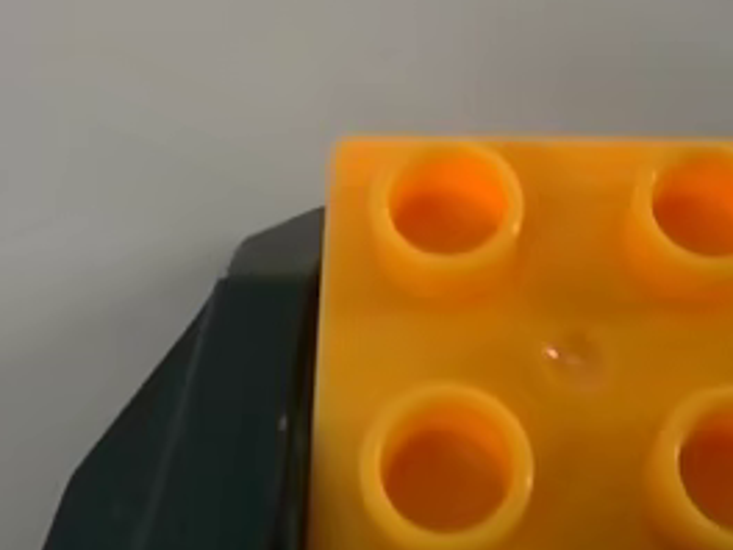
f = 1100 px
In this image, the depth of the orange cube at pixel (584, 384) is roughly 7.0 cm.
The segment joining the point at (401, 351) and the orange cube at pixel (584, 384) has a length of 1.2 cm.
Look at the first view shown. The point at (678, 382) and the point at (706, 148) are 1.6 cm apart.
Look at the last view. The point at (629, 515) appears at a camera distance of 6.7 cm.
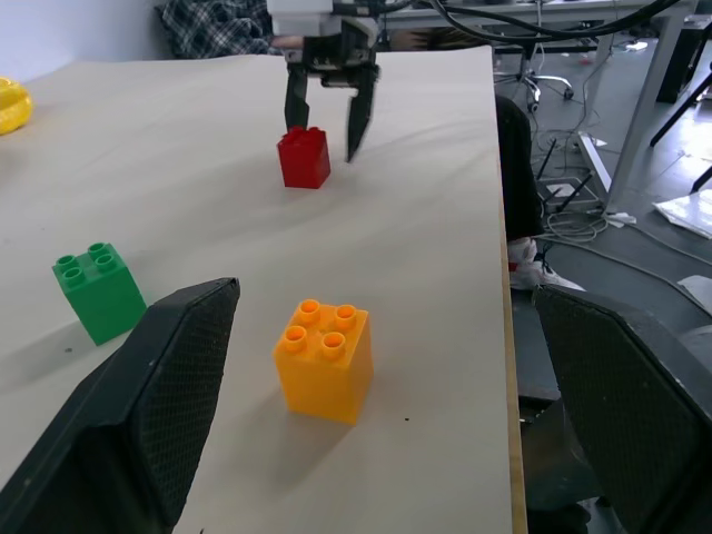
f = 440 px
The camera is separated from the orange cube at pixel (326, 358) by 17.3 cm.
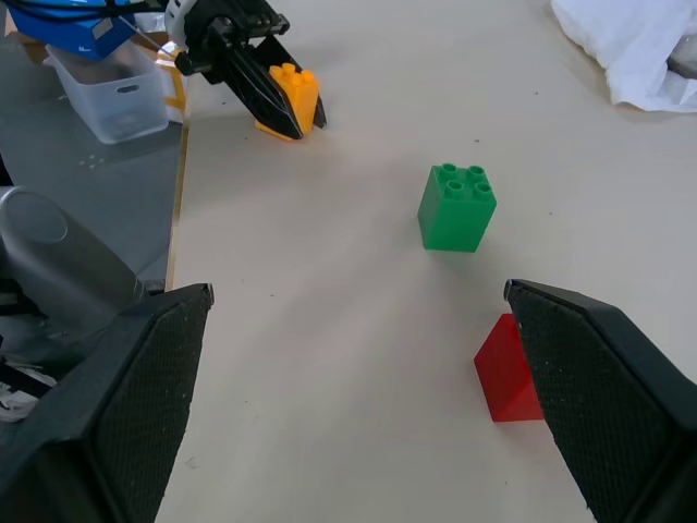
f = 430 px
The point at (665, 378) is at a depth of 6.1 cm.
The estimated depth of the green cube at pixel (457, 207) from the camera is 23.1 cm.
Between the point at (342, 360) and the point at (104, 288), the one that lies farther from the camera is the point at (104, 288).
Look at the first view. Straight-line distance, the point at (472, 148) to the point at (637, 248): 1.3 cm.
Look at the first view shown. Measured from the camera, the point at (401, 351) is 7.2 cm away.
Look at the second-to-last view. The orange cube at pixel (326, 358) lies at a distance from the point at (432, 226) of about 16.6 cm.
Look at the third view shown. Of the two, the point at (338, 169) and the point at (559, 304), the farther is the point at (338, 169).
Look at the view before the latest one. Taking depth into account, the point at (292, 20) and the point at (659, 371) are 31.5 cm apart.
